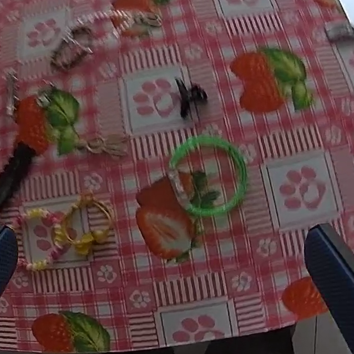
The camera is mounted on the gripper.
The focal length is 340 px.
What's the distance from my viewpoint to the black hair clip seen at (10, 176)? approximately 34.6 cm
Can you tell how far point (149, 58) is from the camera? approximately 36.1 cm
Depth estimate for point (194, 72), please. approximately 35.3 cm
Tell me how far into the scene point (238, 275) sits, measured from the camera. approximately 31.2 cm
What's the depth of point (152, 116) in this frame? approximately 34.7 cm
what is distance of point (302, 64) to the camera approximately 34.7 cm
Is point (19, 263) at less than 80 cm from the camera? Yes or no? yes
